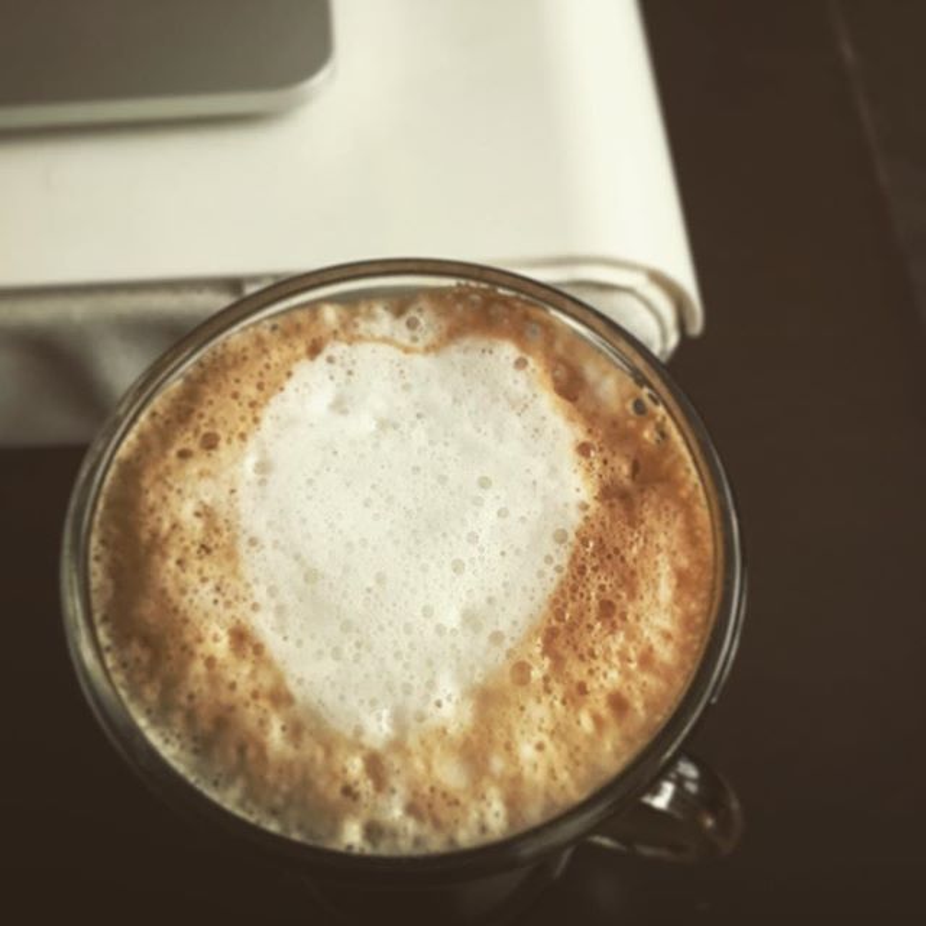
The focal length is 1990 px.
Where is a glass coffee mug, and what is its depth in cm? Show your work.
Pixel: (541, 851)
Edge pixels: (171, 353), (657, 857)
Apparent size = sqrt((657 - 171)^2 + (857 - 353)^2) = 700 px
True size ≈ 9.0 cm
Depth = focal length * true size / apparent size = 1990 * 9.0 / 700 = 25.6 cm
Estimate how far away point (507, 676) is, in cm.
24.8
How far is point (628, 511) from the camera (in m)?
0.256
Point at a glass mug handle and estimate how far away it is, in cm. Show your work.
Pixel: (677, 818)
Edge pixels: (586, 841), (738, 800)
Apparent size = sqrt((738 - 586)^2 + (841 - 800)^2) = 157 px
True size ≈ 2.2 cm
Depth = focal length * true size / apparent size = 1990 * 2.2 / 157 = 27.9 cm
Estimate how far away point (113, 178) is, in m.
0.293
